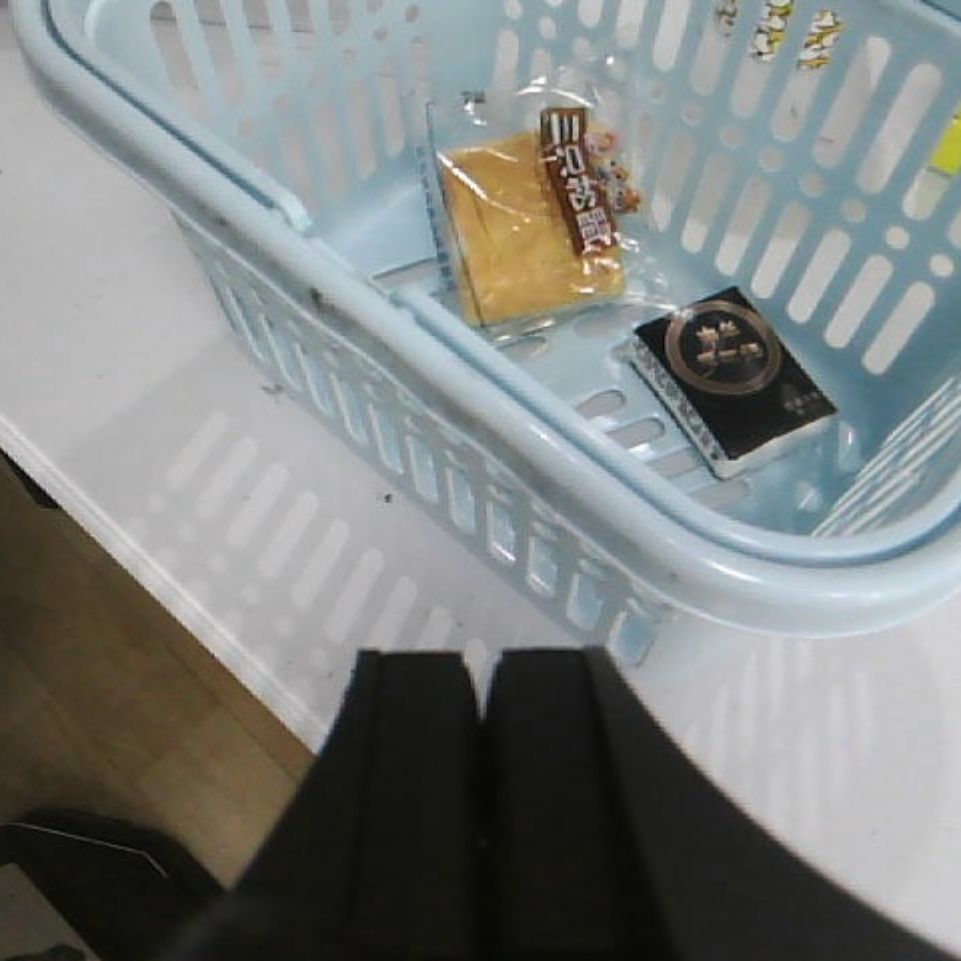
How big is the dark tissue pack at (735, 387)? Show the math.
True span ≈ 7.4 cm
Opposite edges: (677, 310), (782, 449)
Apparent span = √((782 − 677)² + (449 − 310)²) = 174 px
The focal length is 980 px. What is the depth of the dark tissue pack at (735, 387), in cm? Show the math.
Distance from the camera = focal length × true span / apparent span = 980 × 7.4 / 174 = 41.7 cm
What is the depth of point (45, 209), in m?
0.49
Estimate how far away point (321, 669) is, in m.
0.38
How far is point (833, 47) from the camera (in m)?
0.34
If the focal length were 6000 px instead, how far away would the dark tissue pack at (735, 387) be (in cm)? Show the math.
Distance from the camera = focal length × true span / apparent span = 6000 × 7.4 / 174 = 255.2 cm
